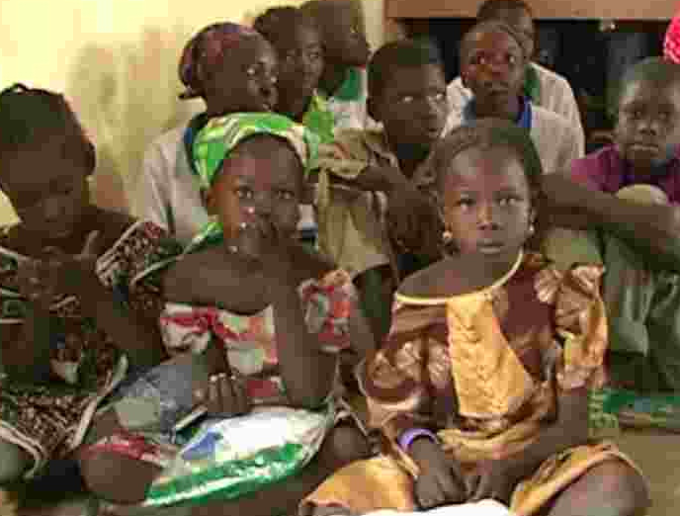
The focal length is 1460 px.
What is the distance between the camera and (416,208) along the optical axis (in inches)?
107

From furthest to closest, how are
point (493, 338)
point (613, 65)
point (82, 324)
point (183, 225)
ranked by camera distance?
point (613, 65) > point (183, 225) > point (82, 324) > point (493, 338)

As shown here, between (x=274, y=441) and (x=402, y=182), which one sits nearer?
(x=274, y=441)

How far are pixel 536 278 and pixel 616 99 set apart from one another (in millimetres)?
2320

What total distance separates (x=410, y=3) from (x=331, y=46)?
1.03 m

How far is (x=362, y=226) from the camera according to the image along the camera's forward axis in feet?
9.09

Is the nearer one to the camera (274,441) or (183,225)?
(274,441)

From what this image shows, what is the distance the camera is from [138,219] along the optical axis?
94.4 inches

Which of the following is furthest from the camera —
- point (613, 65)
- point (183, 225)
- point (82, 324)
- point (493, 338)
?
point (613, 65)

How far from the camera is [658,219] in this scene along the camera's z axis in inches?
100

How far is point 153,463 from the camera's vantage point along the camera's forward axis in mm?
2093

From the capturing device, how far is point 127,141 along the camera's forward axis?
10.7 feet

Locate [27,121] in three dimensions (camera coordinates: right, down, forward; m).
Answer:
(-0.47, -0.21, 2.23)

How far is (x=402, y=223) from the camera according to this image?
2737 mm

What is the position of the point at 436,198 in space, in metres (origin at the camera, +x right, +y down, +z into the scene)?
(0.14, -0.09, 2.12)

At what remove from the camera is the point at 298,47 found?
9.75 feet

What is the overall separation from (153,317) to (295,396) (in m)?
0.32

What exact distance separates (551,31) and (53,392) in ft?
8.83

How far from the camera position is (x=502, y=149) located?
1962 millimetres

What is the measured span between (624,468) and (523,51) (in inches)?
51.8

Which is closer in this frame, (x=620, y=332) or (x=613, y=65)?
(x=620, y=332)

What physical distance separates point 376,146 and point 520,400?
93 cm

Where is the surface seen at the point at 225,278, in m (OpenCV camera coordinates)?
(-0.17, 0.03, 2.18)
